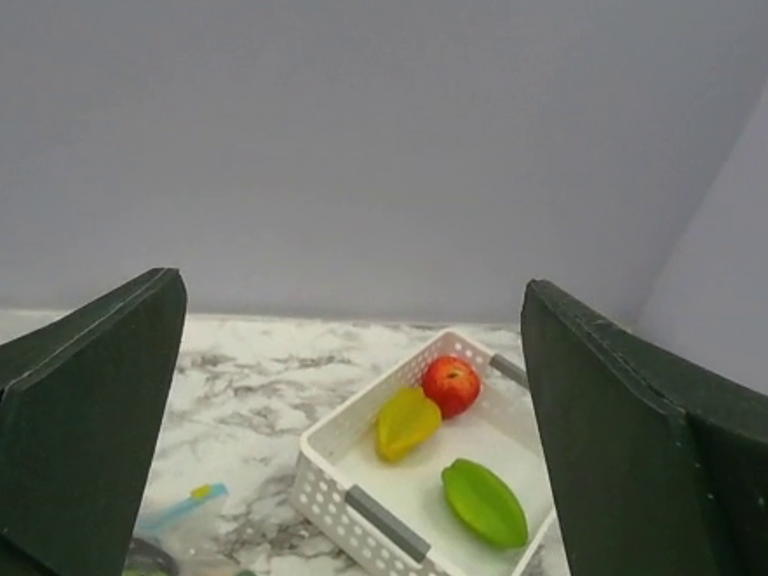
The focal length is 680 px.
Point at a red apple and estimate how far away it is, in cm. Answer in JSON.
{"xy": [450, 385], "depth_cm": 75.6}
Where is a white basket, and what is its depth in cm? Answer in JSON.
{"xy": [384, 512], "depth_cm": 55.0}
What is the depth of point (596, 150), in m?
0.917
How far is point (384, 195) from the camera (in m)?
0.842
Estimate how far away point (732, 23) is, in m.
0.879
